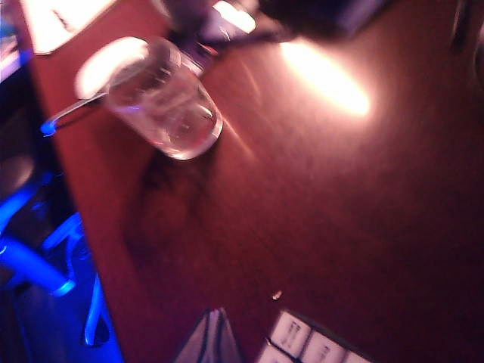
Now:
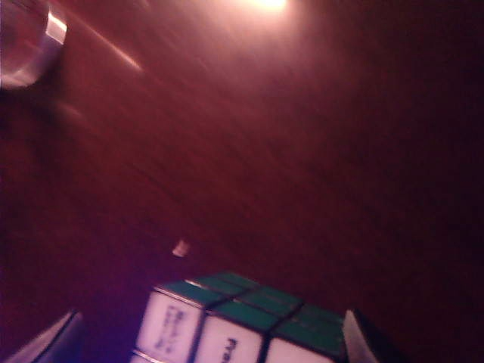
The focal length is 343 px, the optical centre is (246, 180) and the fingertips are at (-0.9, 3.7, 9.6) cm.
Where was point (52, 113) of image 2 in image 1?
[202, 182]
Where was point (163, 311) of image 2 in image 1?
[289, 324]
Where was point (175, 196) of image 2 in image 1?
[278, 258]
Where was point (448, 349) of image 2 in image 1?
out of view
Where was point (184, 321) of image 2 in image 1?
[300, 332]
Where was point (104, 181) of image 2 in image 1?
[231, 237]
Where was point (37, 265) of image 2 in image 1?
[176, 284]
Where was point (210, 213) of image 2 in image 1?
[300, 274]
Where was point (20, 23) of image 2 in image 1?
[200, 124]
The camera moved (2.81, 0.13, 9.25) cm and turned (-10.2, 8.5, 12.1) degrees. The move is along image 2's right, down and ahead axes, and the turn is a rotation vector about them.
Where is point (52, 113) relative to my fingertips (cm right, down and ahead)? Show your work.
In image 1: (202, 182)
Lens distortion: small
Corrected for the turn = (202, 182) rotated by (10.2, -8.5, -12.1) degrees = (143, 135)
Disparity in x = 143 - 52 = 91 px
Pixels from centre = 143 - 246 = -103 px
Depth = (focal length · move right - pixels from centre · move ahead) / disparity = (343 · 2.81 - (-103) · 9.25) / 91 = (963.83 - (-952.75)) / 91 = 1916.58 / 91 = 21.1 cm
Right of the camera = (x - centre x) · depth / focal length = (52 - 246) · 21.1 / 343 = -11.9 cm
Down from the camera = (y - centre y) · depth / focal length = (113 - 180) · 21.1 / 343 = -4.1 cm
Offset = (right, down, depth) - fingertips = (-11.9, -4.1, 21.1) - (-0.9, 3.7, 9.6) = (-11.0, -7.8, 11.5) cm
Between the fingers? no
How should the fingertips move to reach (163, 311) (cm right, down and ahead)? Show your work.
In image 1: (289, 324)
Lens distortion: small
Corrected for the turn = (289, 324) rotated by (10.2, -8.5, -12.1) degrees = (258, 249)
Disparity in x = 258 - 163 = 95 px
Pixels from centre = 258 - 246 = 12 px
Depth = (focal length · move right - pixels from centre · move ahead) / disparity = (343 · 2.81 - 12 · 9.25) / 95 = (963.83 - 111) / 95 = 852.83 / 95 = 9.0 cm
Right of the camera = (x - centre x) · depth / focal length = (163 - 246) · 9.0 / 343 = -2.2 cm
Down from the camera = (y - centre y) · depth / focal length = (311 - 180) · 9.0 / 343 = 3.4 cm
Offset = (right, down, depth) - fingertips = (-2.2, 3.4, 9.0) - (-0.9, 3.7, 9.6) = (-1.3, -0.3, -0.6) cm
Between the fingers? yes
